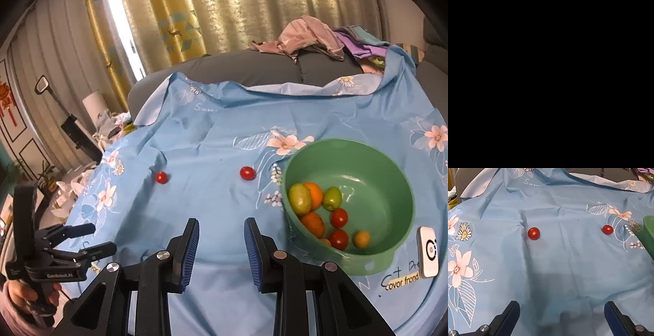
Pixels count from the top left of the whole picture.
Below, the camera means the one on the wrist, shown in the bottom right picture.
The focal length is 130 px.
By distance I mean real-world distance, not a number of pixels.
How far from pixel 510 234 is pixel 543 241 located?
0.076 m

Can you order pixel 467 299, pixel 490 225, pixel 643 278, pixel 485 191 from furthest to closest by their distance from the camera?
pixel 485 191, pixel 490 225, pixel 643 278, pixel 467 299

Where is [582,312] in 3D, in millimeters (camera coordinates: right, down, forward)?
(41, 79, 147)

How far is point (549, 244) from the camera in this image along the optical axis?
27.4 centimetres

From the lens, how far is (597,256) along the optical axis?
0.847 ft

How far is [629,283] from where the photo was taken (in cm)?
20.8

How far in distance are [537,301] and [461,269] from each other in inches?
7.03

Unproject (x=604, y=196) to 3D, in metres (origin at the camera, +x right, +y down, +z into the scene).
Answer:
(0.223, -0.249, 0.473)

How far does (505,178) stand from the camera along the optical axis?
43.2 centimetres

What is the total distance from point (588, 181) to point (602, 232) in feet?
1.267

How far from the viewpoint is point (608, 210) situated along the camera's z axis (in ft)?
1.163

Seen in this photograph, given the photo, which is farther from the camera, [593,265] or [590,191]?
[590,191]

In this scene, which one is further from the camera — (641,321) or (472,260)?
(472,260)

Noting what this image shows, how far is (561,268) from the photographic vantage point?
23.4 cm

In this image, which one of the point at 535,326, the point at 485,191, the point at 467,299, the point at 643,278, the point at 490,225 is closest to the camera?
the point at 535,326

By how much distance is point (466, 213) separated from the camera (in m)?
0.329

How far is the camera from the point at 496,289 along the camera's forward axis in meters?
0.195

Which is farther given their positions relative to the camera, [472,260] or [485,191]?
[485,191]

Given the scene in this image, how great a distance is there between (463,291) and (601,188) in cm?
69.9

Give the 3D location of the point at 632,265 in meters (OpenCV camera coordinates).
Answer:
(0.185, 0.025, 0.239)

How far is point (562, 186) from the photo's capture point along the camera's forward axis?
0.534m

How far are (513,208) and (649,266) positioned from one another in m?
0.359

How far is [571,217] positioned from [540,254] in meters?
0.159
